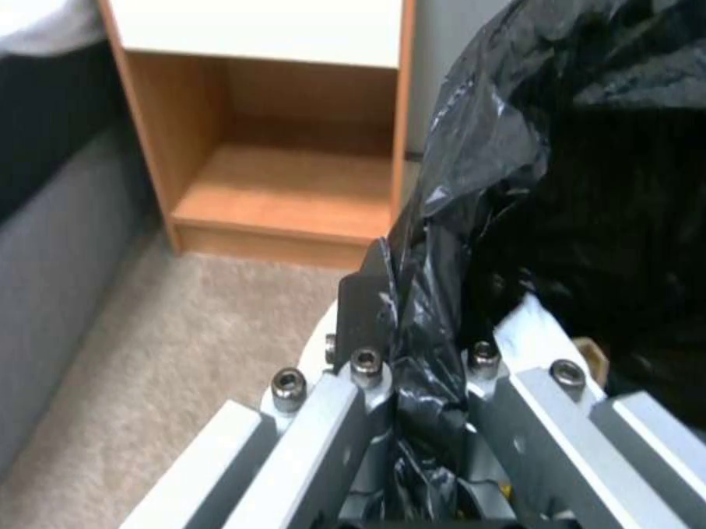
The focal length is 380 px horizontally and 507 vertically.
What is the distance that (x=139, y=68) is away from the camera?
0.513 m

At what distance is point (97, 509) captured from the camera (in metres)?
0.404

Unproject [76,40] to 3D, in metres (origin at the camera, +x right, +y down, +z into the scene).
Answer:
(-0.332, -0.202, 0.449)

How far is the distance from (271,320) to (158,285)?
198mm

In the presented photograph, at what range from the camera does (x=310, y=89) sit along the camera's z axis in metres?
0.786

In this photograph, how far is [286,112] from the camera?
81.9 cm

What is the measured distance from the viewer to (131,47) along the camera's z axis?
0.487 m

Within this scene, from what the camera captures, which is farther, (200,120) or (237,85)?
(237,85)

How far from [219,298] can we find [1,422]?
0.275 metres

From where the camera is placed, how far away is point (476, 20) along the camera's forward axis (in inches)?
27.47

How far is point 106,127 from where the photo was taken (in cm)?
54.5

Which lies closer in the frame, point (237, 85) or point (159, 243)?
point (159, 243)

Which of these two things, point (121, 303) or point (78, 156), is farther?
point (121, 303)

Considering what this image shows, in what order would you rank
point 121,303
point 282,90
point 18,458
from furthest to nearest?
point 282,90
point 121,303
point 18,458

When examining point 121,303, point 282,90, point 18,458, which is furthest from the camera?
point 282,90

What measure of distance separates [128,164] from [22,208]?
212 millimetres

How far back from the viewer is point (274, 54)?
0.469m

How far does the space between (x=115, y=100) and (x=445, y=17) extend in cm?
56.4

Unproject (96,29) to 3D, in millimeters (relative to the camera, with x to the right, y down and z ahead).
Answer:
(-328, -225, 478)

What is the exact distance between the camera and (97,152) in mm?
537

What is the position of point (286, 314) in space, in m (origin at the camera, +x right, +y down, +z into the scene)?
(-0.102, 0.058, 0.580)

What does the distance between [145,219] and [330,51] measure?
442mm

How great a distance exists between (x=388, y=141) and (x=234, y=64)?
0.338 m
